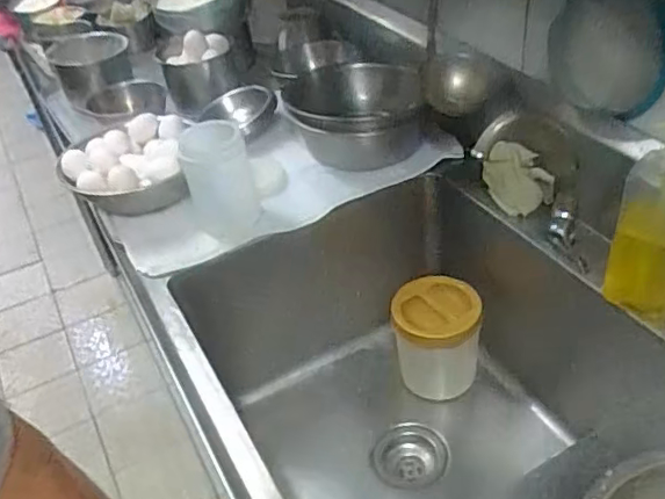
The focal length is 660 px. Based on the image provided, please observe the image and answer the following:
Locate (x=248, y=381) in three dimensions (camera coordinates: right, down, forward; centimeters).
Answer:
(-13.8, 22.0, 109.8)

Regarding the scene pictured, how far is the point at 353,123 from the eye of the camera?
1.00 metres

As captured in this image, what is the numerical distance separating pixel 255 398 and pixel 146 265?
319mm

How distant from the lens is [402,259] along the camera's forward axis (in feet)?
3.79

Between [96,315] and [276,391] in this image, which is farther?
[96,315]

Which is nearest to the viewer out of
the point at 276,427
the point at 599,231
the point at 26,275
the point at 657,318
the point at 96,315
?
the point at 657,318

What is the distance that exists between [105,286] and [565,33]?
188.6 cm

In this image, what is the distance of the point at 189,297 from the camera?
3.196ft

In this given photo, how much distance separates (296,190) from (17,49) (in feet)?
3.48

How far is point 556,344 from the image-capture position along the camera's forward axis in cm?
108.5

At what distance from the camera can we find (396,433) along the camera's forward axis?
1060 mm

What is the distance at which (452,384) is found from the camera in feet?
3.56

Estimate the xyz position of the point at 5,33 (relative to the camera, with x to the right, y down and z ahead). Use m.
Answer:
(-0.843, -0.558, 1.776)

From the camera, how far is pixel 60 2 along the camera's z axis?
1.66m

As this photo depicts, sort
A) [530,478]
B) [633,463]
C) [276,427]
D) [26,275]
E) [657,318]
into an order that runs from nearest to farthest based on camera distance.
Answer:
[633,463] → [530,478] → [657,318] → [276,427] → [26,275]

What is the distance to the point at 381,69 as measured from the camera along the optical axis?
1181mm

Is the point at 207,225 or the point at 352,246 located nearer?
the point at 207,225

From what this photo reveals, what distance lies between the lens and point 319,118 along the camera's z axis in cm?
104.0

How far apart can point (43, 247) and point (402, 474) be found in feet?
6.66

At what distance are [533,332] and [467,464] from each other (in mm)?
248

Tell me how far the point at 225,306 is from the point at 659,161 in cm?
63.1

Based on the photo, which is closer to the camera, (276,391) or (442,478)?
(442,478)

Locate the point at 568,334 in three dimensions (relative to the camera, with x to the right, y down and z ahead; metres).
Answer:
(0.392, 0.142, 1.069)
